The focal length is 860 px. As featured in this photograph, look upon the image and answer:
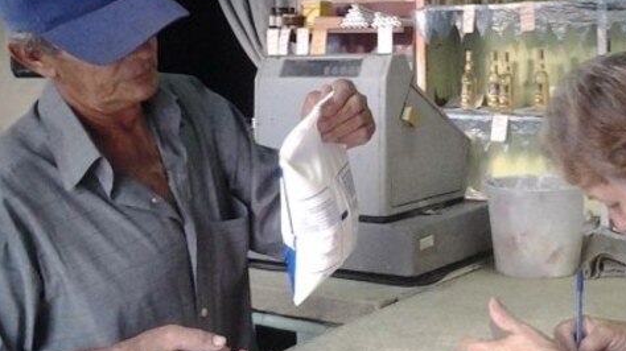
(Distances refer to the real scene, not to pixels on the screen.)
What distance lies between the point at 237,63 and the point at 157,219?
3.84m

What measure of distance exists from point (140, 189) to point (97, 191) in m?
0.07

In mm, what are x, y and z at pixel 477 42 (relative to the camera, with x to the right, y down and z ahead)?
(843, -681, 4402)

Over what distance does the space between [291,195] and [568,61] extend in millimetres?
2935

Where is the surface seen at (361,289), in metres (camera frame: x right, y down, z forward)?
(0.12, 0.27, 2.08)

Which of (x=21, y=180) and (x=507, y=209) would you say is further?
(x=507, y=209)

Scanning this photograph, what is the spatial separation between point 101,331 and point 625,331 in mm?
881

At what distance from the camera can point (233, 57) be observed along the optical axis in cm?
527

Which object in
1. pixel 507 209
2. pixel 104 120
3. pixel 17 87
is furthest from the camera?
pixel 17 87

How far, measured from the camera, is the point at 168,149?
160cm

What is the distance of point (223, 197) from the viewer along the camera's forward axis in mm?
1721

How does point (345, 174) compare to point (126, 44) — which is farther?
point (345, 174)

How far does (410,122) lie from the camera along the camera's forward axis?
87.7 inches

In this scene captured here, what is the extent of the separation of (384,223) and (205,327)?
2.33ft

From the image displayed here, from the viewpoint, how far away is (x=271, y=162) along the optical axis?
5.89 ft

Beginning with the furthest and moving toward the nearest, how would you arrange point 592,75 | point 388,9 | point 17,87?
point 17,87 → point 388,9 → point 592,75

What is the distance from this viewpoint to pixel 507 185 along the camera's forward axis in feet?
7.55

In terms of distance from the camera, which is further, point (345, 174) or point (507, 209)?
point (507, 209)

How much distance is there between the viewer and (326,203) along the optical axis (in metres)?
1.57

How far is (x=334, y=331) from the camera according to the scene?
175 cm

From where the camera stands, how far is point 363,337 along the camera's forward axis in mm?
1723

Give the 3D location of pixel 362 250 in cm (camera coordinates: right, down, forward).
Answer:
(12, 19, 215)

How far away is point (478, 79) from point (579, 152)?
3.20 metres
